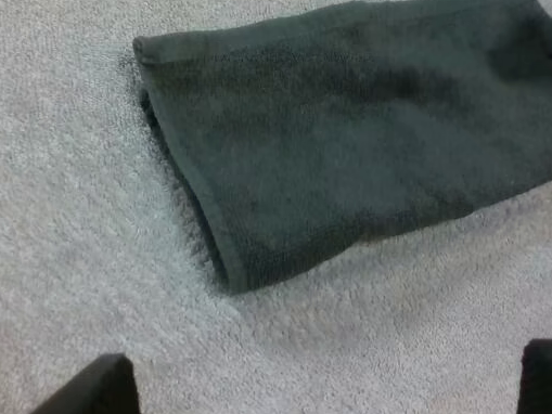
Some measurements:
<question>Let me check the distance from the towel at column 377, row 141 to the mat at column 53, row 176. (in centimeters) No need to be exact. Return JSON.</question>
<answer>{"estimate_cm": 17}</answer>
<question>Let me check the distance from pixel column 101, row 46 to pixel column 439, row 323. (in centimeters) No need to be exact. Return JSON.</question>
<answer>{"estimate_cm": 23}</answer>
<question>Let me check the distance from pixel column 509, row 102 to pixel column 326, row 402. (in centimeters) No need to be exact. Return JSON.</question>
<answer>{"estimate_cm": 22}</answer>
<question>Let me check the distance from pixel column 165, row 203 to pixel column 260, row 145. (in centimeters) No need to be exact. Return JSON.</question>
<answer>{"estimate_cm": 6}</answer>
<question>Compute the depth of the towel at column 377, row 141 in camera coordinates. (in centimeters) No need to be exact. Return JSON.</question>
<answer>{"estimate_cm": 38}</answer>
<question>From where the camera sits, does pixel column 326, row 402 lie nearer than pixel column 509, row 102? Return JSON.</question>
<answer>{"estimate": true}</answer>
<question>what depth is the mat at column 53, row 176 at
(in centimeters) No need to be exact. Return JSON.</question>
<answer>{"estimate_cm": 32}</answer>
